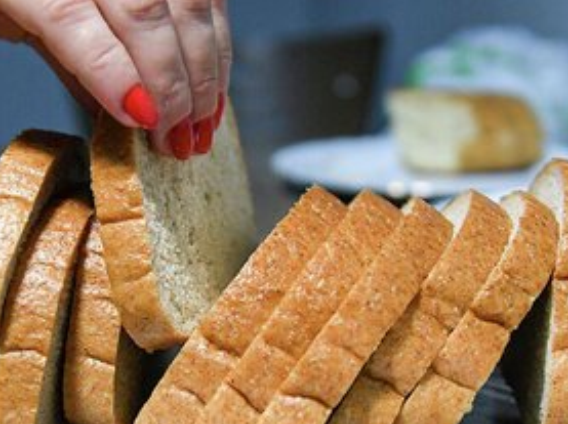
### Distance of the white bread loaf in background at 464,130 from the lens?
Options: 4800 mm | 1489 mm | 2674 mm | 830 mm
830 mm

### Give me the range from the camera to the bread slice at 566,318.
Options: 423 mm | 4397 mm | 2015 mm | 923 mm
423 mm

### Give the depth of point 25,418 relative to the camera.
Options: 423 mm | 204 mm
423 mm

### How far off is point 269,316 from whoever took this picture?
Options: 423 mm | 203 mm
423 mm

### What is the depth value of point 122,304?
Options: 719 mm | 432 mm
432 mm

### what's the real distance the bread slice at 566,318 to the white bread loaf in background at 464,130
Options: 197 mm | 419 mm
419 mm

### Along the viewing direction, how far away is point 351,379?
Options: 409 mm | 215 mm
409 mm

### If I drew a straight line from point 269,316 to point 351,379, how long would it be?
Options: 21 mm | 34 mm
34 mm

